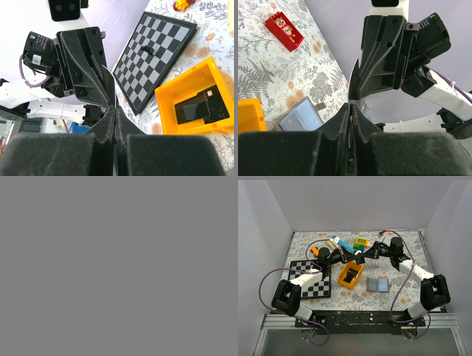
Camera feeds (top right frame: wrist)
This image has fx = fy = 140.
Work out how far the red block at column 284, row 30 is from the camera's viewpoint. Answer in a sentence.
Looking through the camera, the red block at column 284, row 30 is about 16.6in away.

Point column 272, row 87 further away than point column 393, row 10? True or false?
True.

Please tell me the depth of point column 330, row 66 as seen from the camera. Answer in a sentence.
The distance between the camera and point column 330, row 66 comes out to 25.3in.

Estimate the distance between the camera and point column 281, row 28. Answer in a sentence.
The distance from the camera to point column 281, row 28 is 16.3in.

